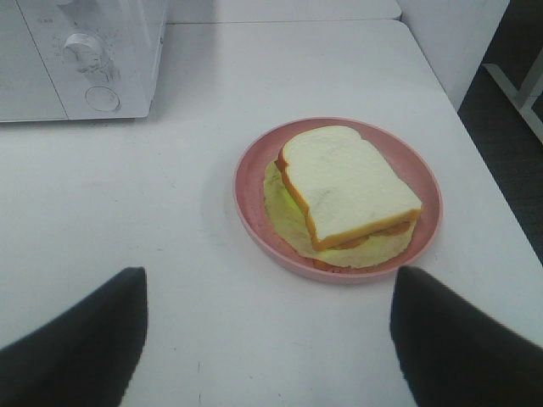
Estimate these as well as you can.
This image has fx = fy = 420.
Is the sandwich at (348, 187) positioned to the left or right of the gripper in this frame?
Right.
Need to know: does aligning with the round pink plate at (254, 162) require a leftward move of the jaws? (Y/N)
Y.
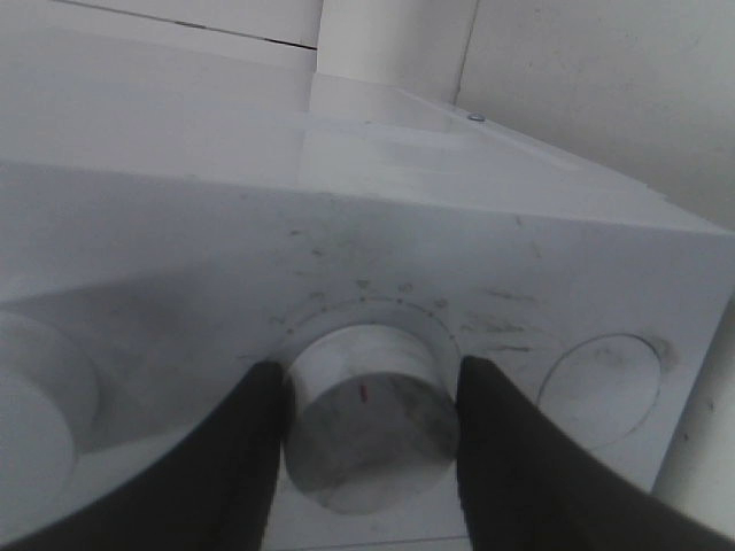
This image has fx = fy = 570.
Is the flat round button at (600, 389) positioned to the left or right of the gripper in this frame?
Right.
